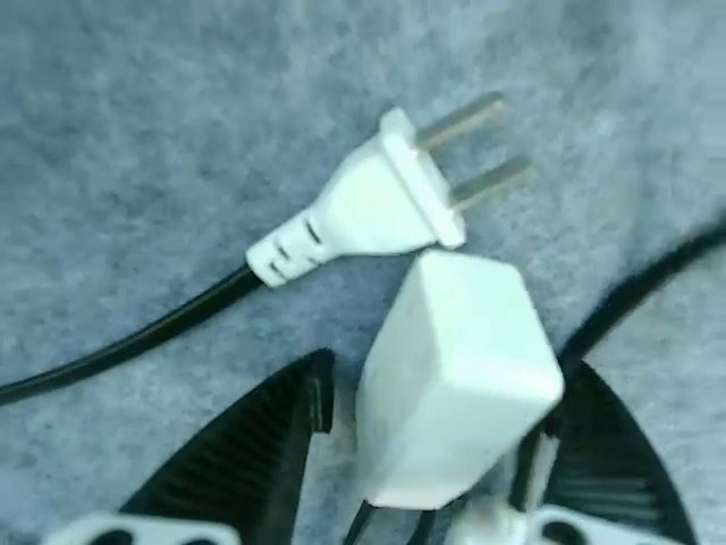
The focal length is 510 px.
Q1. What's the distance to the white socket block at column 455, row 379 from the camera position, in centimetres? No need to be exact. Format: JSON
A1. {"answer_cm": 7}

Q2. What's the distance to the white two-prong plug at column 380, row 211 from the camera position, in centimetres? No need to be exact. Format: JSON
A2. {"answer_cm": 7}

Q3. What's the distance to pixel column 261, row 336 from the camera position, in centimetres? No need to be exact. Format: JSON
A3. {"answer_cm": 10}

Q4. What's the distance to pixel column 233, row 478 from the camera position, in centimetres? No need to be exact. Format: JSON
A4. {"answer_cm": 9}

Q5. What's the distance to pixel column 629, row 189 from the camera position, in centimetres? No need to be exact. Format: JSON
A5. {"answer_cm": 8}

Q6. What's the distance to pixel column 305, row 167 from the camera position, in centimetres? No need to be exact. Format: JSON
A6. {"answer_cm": 8}

